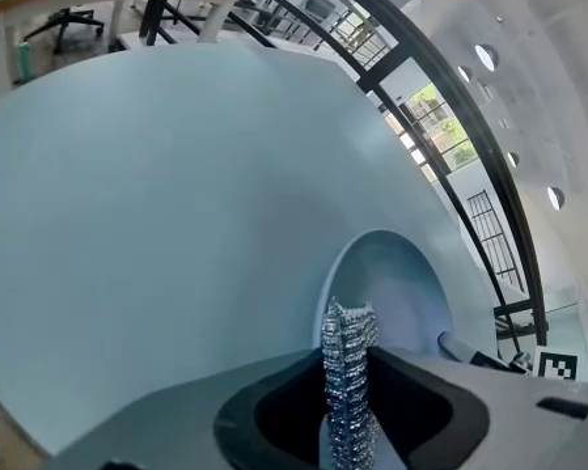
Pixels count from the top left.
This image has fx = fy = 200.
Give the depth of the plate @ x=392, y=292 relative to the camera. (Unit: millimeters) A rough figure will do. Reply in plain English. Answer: Estimated at 210mm.
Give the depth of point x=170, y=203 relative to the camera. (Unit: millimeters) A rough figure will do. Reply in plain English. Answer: Estimated at 130mm.
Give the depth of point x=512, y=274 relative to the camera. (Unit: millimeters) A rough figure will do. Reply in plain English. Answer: Estimated at 2761mm.
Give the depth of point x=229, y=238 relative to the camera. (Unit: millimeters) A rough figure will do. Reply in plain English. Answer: Estimated at 143mm.
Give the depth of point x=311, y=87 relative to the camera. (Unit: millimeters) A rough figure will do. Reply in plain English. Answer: Estimated at 321mm.
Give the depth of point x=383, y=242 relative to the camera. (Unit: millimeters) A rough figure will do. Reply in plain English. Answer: Estimated at 205mm.
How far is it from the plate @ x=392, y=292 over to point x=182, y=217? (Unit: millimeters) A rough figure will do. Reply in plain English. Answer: Estimated: 222mm.
